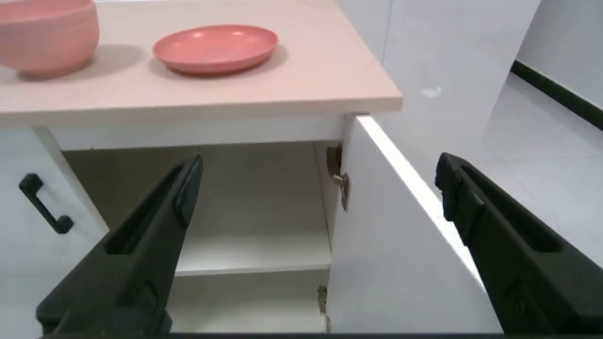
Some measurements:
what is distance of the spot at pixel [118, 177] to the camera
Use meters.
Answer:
0.742 m
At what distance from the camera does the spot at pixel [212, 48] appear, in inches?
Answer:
18.2 in
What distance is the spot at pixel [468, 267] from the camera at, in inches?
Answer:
7.5 in
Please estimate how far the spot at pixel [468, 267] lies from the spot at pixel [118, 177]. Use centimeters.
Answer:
77.4 cm
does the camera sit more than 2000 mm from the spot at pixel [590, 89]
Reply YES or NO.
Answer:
NO
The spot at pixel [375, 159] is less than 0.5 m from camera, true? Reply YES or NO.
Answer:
YES
